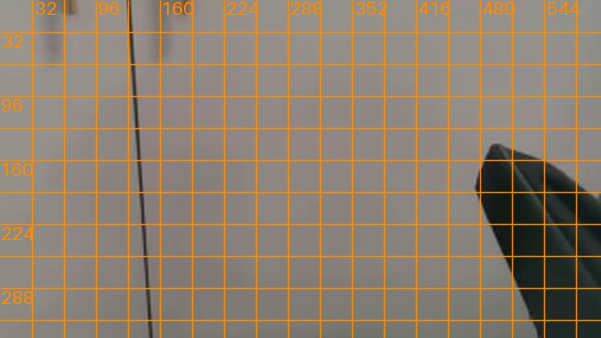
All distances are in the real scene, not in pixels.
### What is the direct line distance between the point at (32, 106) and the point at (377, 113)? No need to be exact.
Roughly 0.25 m

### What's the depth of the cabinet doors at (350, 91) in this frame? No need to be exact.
Roughly 0.51 m

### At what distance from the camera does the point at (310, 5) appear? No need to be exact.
Roughly 0.47 m

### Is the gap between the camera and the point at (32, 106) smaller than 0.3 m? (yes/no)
No

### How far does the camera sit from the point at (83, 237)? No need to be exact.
Roughly 0.55 m

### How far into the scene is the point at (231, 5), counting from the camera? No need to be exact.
Roughly 0.46 m

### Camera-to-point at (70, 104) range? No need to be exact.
Roughly 0.48 m

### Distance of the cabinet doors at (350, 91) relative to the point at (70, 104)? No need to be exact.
Roughly 0.20 m

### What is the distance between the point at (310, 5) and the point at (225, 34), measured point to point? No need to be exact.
Roughly 0.06 m

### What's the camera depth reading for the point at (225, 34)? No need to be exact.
Roughly 0.47 m

